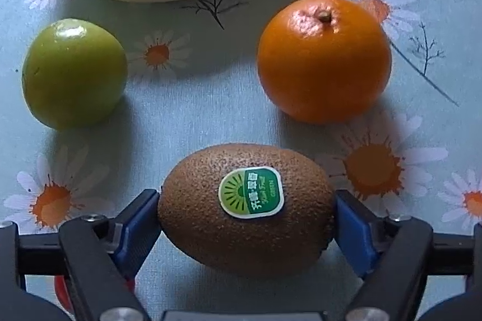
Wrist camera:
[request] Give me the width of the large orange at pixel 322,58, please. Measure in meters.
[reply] 0.057 meters
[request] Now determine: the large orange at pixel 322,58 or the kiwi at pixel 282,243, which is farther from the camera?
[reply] The large orange
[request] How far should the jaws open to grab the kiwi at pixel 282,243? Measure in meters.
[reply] 0.053 meters
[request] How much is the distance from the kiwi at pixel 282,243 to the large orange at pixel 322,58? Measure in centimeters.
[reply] 8.0 centimeters
